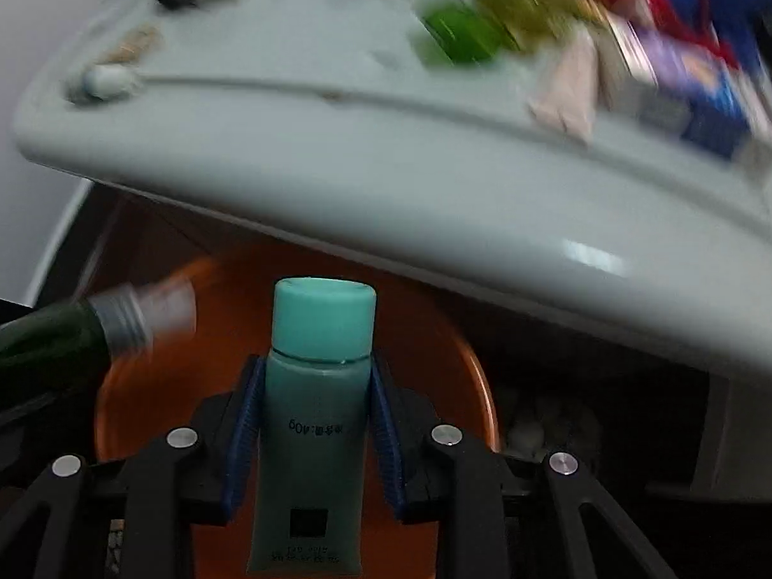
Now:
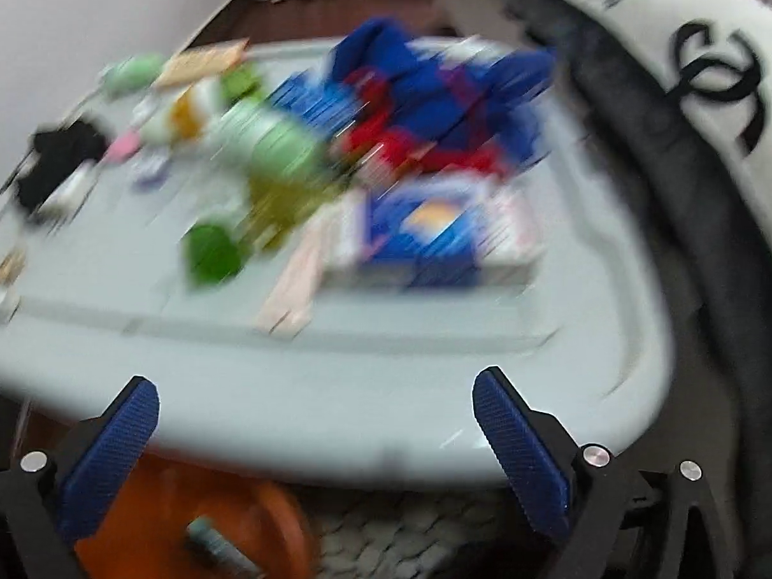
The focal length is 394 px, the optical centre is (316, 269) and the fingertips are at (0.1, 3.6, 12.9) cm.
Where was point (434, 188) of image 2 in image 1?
[687, 54]
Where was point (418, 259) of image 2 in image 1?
[701, 109]
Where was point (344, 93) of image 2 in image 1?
out of view
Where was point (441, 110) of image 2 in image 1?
out of view
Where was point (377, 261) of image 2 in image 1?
[669, 90]
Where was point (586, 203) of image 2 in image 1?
out of view
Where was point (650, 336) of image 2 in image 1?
out of view
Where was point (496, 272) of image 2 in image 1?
[750, 155]
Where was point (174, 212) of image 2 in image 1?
[384, 2]
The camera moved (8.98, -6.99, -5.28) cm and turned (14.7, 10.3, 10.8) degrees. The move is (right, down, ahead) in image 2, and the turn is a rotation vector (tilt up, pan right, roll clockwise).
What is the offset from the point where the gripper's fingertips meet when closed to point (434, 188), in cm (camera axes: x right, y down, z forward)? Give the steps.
In image 1: (687, 54)
Lens distortion: too large to triangulate
Estimated depth ≈ 24.0 cm
Right of the camera ≈ 7.5 cm
Down from the camera ≈ -5.2 cm
Offset = (right, down, depth) - fingertips = (7.5, -5.2, 24.0) - (0.1, 3.6, 12.9) = (7.4, -8.8, 11.1) cm
Between the fingers? no
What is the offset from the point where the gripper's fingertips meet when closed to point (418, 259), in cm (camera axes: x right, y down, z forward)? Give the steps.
In image 1: (701, 109)
Lens distortion: too large to triangulate
Estimated depth ≈ 20.0 cm
Right of the camera = (x - centre x) × depth / focal length = (418 - 316) × 20.0 / 394 = 5.2 cm
Down from the camera = (y - centre y) × depth / focal length = (259 - 269) × 20.0 / 394 = -0.5 cm
Offset = (right, down, depth) - fingertips = (5.2, -0.5, 20.0) - (0.1, 3.6, 12.9) = (5.1, -4.1, 7.1) cm
Between the fingers? no
